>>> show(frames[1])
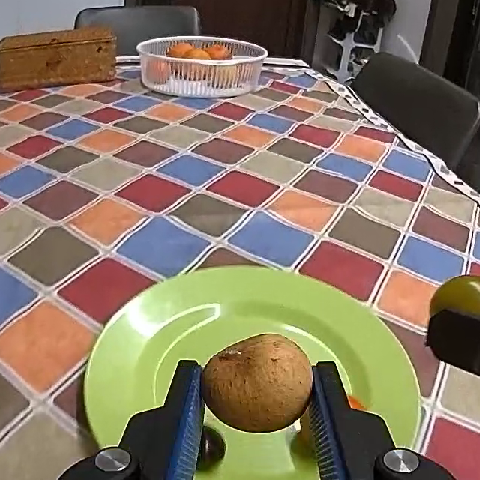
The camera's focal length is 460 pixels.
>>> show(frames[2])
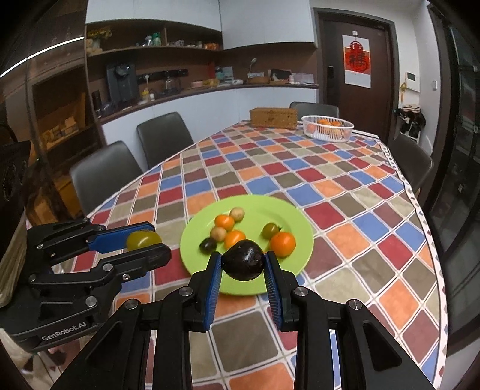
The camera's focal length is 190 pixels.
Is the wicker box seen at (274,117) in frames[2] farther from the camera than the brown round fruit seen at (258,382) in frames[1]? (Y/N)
Y.

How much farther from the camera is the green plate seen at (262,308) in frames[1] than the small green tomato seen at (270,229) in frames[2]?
6.2 cm.

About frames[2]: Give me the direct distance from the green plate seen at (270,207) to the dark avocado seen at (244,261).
~25.1 cm.

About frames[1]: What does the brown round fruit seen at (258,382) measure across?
~2.8 cm.

